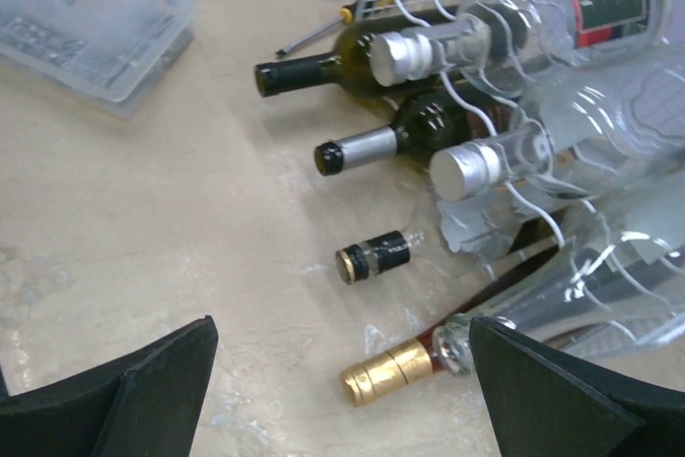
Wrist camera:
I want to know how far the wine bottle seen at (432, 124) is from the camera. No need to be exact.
39 cm
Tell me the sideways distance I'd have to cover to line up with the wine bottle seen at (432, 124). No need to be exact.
right 8 cm
